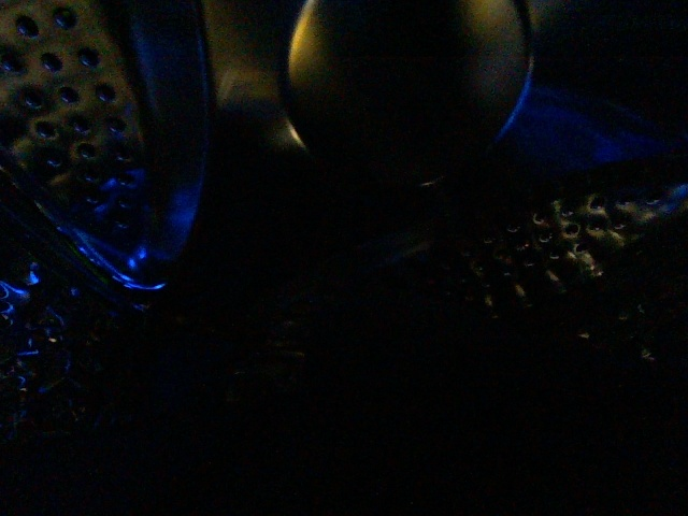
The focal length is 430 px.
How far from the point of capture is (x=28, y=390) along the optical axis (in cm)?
23.8

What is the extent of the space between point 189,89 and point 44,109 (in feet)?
0.34

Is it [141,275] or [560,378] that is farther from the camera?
[141,275]

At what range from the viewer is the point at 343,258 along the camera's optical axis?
10.85 inches

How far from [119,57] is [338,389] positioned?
0.687ft

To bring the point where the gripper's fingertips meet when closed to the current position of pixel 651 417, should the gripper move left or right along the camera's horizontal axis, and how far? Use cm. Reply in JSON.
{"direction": "right", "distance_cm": 3.3}

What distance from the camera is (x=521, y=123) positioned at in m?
0.20

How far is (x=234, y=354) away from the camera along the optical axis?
0.31 metres

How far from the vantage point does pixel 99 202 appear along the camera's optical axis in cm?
26.5

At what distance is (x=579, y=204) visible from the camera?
29.4 centimetres

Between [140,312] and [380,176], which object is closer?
[380,176]

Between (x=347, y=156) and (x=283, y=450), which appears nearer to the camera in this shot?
(x=283, y=450)

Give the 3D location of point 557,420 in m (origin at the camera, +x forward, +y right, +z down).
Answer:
(0.063, 0.031, 0.023)

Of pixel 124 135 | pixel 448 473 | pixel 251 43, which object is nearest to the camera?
pixel 448 473

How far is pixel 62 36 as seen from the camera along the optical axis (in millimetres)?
208

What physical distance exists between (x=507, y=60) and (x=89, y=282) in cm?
28.3

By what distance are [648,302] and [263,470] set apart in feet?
1.06

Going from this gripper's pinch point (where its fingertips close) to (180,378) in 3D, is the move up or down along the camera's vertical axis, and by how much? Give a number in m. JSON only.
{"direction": "down", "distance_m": 0.059}

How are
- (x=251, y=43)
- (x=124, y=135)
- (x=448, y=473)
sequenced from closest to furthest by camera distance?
(x=448, y=473), (x=251, y=43), (x=124, y=135)

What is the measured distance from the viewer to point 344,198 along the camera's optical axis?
8.98 inches

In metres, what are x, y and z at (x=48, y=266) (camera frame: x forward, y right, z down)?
(0.271, -0.188, 0.001)

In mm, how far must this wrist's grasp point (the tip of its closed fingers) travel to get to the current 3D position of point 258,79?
135

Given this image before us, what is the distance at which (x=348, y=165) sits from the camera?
0.683ft

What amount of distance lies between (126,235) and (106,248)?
0.02 metres

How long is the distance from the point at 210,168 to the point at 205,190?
0.63 inches

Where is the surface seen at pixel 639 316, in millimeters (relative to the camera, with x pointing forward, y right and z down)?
(304, 211, 37)

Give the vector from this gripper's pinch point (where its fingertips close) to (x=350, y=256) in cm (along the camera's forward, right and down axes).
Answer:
(17.2, -0.6, -2.3)
